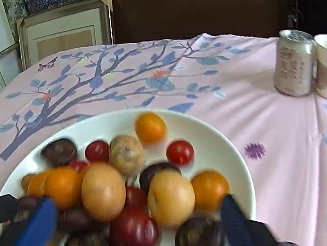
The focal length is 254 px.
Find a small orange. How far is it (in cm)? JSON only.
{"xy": [151, 127], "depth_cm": 28.7}
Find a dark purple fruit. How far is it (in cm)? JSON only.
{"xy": [59, 150], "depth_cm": 28.6}
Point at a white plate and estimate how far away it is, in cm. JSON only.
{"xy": [218, 147], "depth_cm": 24.7}
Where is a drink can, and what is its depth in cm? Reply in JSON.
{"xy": [294, 62], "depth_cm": 30.4}
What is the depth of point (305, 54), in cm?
29.0
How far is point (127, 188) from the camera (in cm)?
22.3
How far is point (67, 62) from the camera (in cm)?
61.9
